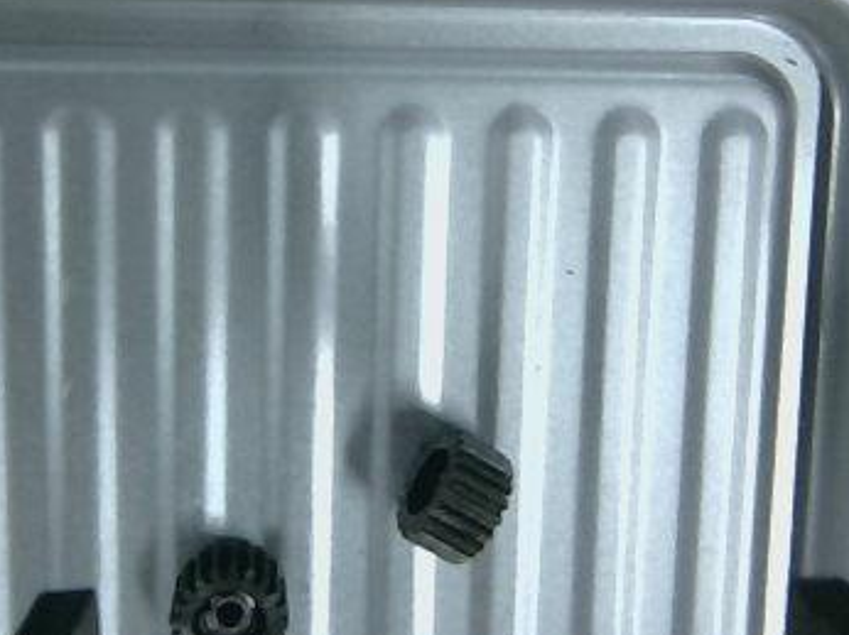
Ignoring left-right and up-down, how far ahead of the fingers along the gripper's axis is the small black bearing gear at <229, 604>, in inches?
1.9 in
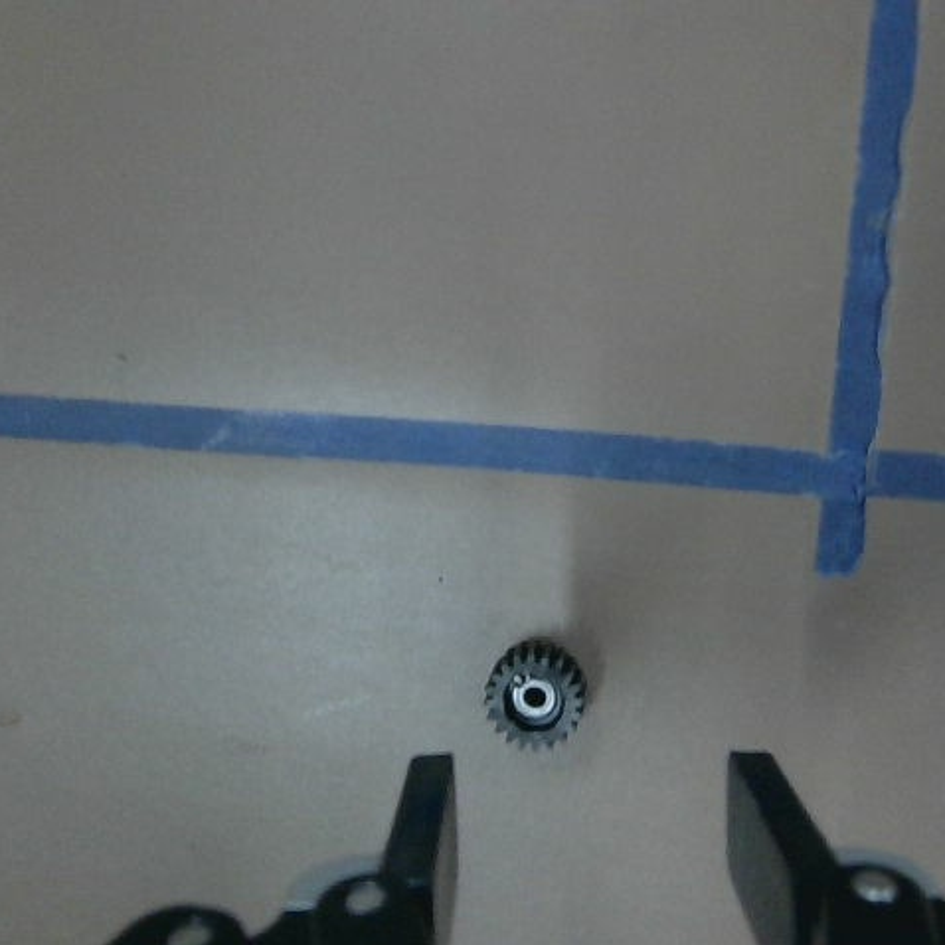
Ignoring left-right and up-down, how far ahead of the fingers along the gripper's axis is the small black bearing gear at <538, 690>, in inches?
1.9 in
